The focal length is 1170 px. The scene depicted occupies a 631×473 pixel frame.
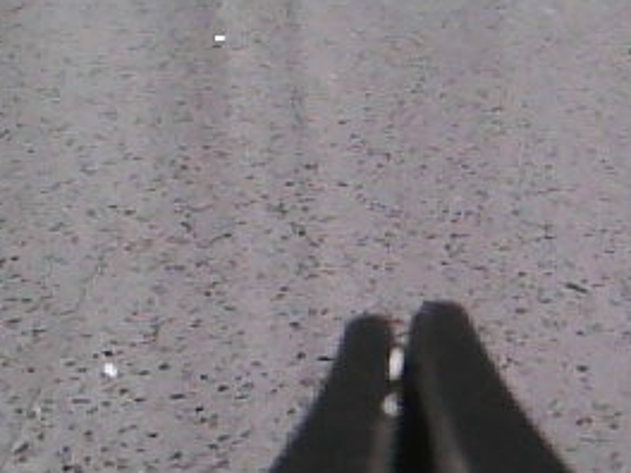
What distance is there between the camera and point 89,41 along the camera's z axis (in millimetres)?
438

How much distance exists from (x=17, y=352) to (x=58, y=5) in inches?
8.93

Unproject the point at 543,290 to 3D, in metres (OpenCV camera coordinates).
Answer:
(0.059, 0.014, 0.306)

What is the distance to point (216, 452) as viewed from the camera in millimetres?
251

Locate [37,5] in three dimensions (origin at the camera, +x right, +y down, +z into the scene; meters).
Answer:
(-0.110, -0.091, 0.467)

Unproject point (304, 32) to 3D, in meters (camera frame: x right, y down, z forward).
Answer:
(-0.005, -0.079, 0.455)

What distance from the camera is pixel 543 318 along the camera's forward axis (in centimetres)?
29.4

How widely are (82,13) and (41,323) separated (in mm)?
207

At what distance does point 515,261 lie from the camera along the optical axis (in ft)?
1.038

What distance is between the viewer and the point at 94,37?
17.33 inches

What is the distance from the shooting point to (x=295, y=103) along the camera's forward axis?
1.305 ft

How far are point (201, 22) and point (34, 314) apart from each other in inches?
7.85

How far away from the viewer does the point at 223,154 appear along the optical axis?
363 millimetres

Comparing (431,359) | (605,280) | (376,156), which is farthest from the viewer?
(376,156)

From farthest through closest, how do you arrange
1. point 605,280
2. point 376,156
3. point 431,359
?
point 376,156, point 605,280, point 431,359

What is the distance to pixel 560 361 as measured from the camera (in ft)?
0.919

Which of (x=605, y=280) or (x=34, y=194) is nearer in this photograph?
(x=605, y=280)

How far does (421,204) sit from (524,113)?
3.00 inches

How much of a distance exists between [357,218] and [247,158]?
47 mm

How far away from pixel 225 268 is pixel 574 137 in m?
0.138

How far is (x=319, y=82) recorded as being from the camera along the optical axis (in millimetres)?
414

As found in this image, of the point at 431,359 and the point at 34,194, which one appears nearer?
the point at 431,359
